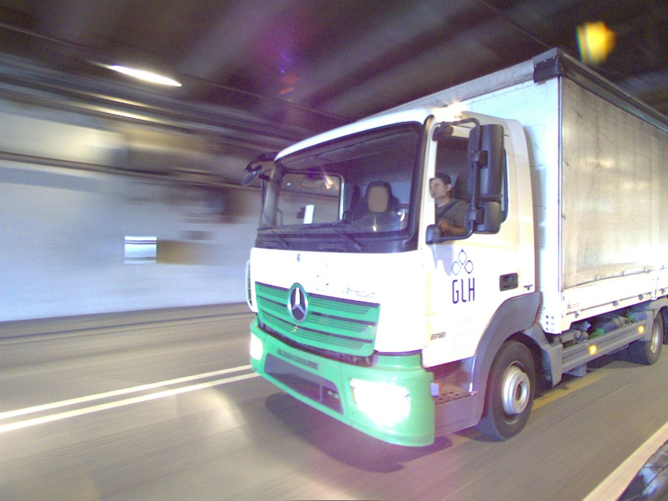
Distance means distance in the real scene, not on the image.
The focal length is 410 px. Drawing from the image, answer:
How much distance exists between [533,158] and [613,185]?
1.03 m

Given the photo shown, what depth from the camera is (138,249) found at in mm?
8894

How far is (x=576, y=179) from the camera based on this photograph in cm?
355

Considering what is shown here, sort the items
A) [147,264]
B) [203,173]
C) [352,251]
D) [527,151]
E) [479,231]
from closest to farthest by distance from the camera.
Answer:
[479,231], [352,251], [527,151], [147,264], [203,173]

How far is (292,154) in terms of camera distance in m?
4.34

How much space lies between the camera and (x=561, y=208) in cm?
355

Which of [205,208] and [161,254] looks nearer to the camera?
[161,254]

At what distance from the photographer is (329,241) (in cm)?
348

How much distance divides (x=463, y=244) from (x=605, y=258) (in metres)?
1.94

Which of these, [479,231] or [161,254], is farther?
[161,254]

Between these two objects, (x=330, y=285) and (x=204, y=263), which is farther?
(x=204, y=263)

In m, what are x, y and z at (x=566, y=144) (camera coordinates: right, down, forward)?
(1.96, -0.86, 3.46)

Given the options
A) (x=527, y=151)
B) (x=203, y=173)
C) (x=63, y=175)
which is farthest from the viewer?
(x=203, y=173)

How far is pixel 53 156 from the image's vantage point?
801 centimetres

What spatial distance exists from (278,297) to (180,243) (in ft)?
19.9

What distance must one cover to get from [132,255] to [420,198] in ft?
22.5

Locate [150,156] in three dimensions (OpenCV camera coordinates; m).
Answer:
(-3.69, -1.82, 8.33)

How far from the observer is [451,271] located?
9.27ft

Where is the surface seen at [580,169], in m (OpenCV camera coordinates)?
(2.15, -0.68, 3.61)

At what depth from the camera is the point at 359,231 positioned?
3.18 metres

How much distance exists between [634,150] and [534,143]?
5.00 feet

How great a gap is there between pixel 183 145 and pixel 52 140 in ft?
7.77

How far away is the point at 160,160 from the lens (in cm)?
853
